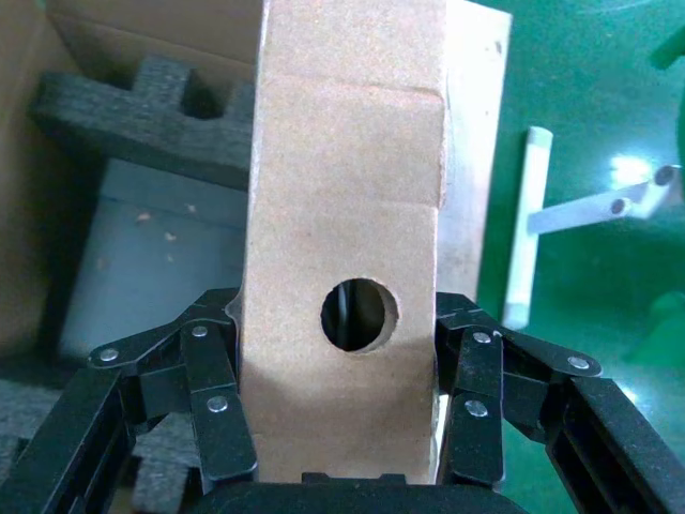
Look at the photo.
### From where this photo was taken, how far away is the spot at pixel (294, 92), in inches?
5

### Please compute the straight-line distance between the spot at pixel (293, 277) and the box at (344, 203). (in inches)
1

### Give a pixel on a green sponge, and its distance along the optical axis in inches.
Can't see any green sponge

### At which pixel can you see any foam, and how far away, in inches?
(136, 118), 15 in

